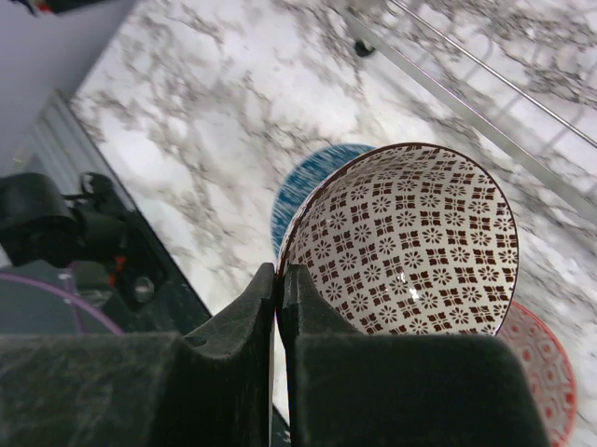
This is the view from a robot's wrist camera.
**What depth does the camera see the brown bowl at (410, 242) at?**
I'd say 191 millimeters.

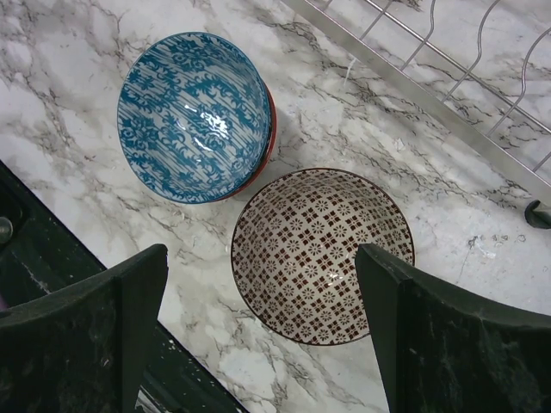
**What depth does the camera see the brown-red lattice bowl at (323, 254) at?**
I'd say 263 millimeters.

